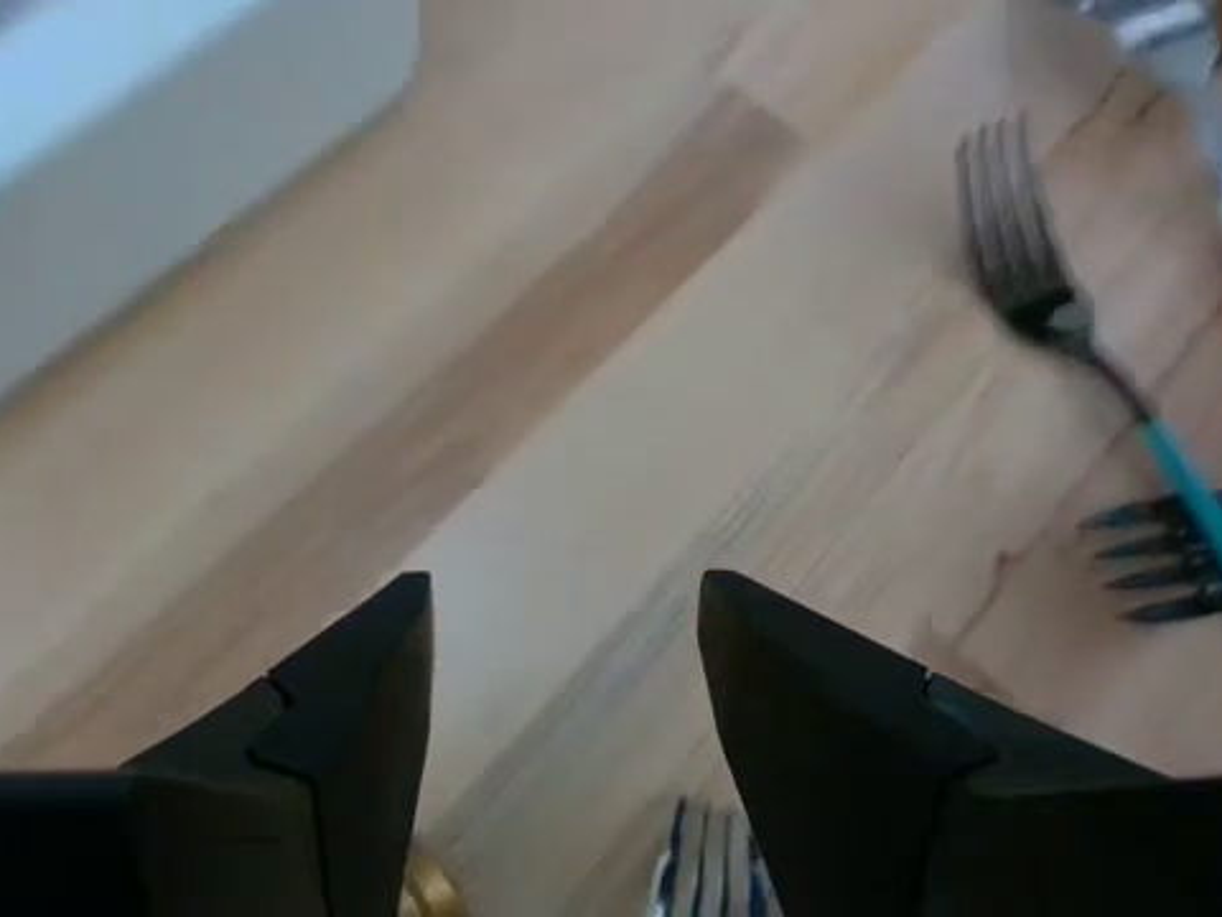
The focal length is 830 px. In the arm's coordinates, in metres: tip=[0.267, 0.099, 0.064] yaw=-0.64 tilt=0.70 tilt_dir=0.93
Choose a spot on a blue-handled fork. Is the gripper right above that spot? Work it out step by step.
Blue-handled fork: pixel (1019, 266)
Where the gripper would land: (543, 671)
Offset right in the picture ≈ 0.119 m
Offset up in the picture ≈ 0.095 m
Picture right, in the arm's axes = (cos(yaw), sin(yaw)) = (cos(-0.64), sin(-0.64)) = (0.802, -0.597)
Picture up, in the arm's axes = (-sin(yaw), cos(yaw)) = (0.597, 0.802)
Move = offset right × picture right + offset up × picture up = 0.119 × (0.802, -0.597) + 0.095 × (0.597, 0.802) = (0.152, 0.005) m
Target = tip + move = (0.267, 0.099) + (0.152, 0.005) = (0.419, 0.104) m
Length of the move = √(0.152² + 0.005²) = 0.152 m
Lined up (within 0.02 m)? 0.152 ≥ 0.02, so no
